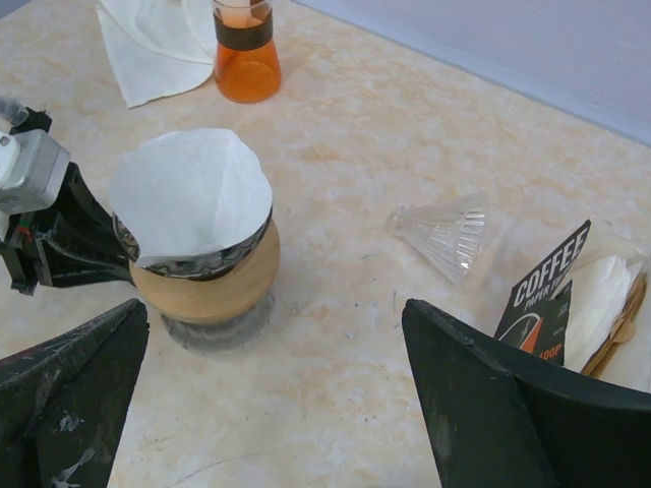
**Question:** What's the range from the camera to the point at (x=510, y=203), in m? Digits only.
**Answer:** 0.526

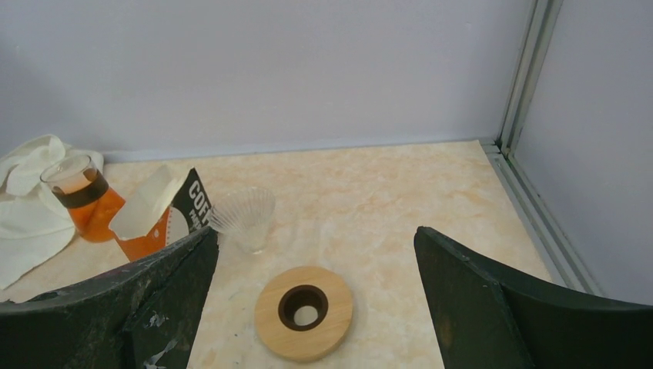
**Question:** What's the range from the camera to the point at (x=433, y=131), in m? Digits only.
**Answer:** 0.697

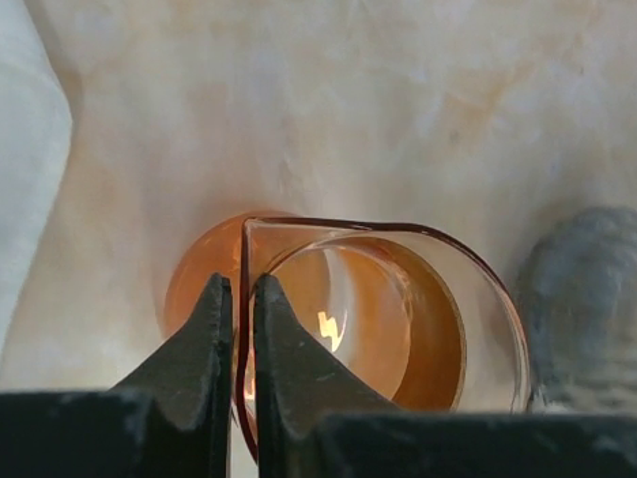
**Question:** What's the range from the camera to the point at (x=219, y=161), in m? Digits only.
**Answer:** 0.251

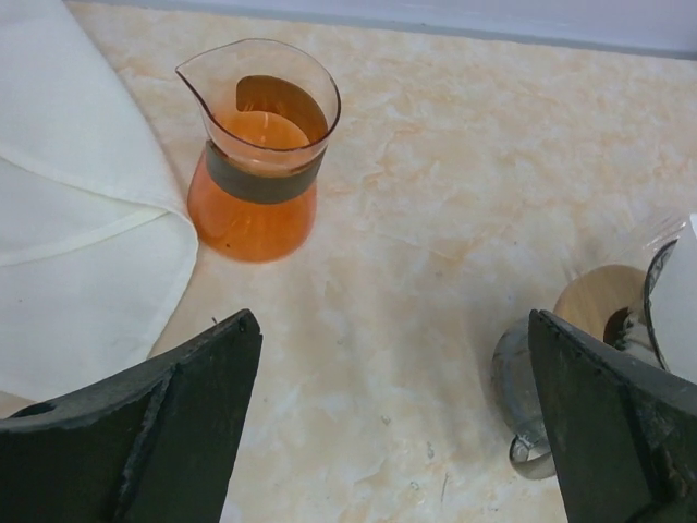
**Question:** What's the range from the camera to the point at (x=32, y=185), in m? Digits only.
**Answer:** 0.320

